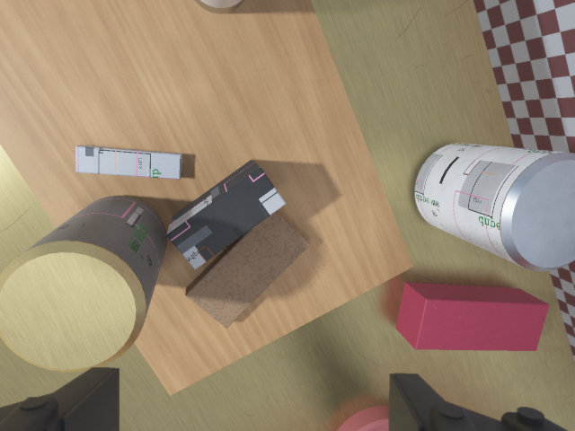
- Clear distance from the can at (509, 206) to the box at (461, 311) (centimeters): 5.1
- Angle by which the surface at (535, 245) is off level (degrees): 0
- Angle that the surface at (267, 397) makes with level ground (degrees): 0
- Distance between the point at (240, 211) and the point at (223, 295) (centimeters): 8.6
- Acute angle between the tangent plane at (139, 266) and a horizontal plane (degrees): 90
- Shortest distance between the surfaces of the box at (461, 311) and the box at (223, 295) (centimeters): 10.1
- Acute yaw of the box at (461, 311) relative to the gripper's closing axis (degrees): 7
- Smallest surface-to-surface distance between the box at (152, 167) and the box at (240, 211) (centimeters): 1.9
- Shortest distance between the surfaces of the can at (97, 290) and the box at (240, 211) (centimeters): 0.8
